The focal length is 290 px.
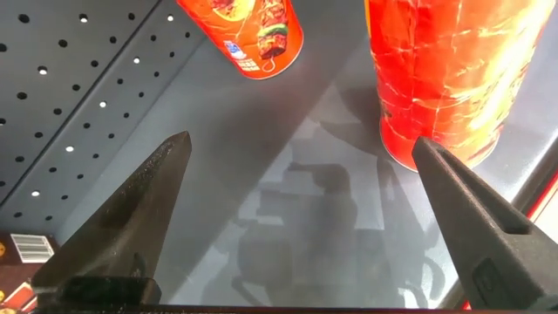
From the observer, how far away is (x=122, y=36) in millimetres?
239

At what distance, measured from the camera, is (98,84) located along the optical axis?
0.24 metres

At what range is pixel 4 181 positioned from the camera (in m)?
0.23

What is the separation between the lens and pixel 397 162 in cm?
19.4

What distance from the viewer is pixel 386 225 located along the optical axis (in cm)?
18.4

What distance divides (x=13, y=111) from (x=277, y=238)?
0.22 m

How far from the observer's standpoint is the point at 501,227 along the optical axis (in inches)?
3.11

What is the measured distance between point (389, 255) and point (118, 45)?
0.27 meters

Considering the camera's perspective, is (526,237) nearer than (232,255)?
Yes

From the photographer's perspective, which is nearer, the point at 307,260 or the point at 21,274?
the point at 307,260

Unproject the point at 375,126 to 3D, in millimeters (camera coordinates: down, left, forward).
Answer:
(-25, -70, 208)

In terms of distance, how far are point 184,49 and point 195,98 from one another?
0.06 meters

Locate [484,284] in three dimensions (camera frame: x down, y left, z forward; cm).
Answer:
(3.5, -5.8, 8.1)

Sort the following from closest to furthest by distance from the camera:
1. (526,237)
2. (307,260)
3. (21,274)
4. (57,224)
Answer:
(526,237) → (307,260) → (21,274) → (57,224)

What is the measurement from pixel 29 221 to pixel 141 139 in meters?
0.12

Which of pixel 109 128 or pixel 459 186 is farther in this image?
pixel 109 128

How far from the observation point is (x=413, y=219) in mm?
180

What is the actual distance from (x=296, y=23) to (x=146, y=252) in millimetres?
205

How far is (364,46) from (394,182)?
119 millimetres

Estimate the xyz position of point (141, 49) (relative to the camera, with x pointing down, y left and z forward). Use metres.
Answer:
(-0.100, 0.125, 0.256)

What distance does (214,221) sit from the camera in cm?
22.5

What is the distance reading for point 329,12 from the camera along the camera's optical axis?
0.855 feet

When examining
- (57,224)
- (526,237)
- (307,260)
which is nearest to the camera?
(526,237)
